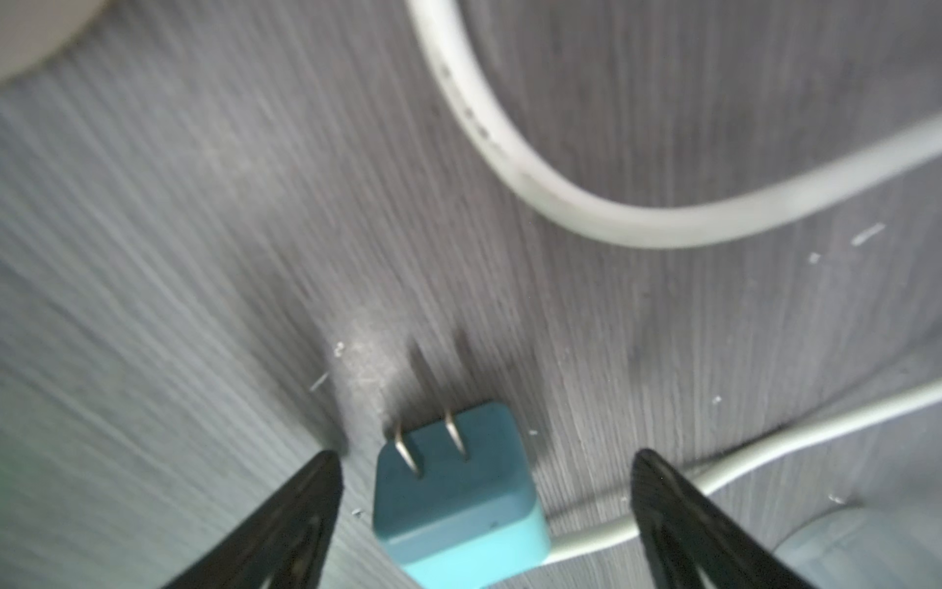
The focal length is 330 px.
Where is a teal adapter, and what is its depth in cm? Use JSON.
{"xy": [459, 522], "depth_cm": 8.0}
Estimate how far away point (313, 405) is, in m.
0.09
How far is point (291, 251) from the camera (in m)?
0.07
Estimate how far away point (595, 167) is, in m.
0.07
